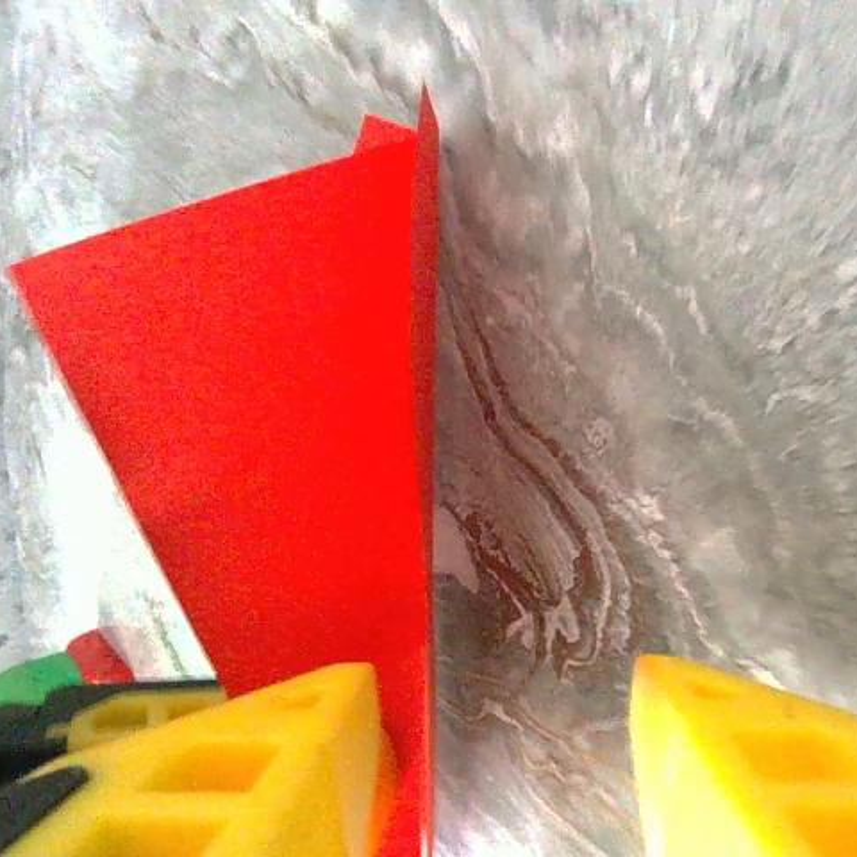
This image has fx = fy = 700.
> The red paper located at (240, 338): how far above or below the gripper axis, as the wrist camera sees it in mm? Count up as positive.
31
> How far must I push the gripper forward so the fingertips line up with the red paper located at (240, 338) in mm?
58
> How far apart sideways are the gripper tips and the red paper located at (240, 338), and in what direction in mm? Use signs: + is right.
-50
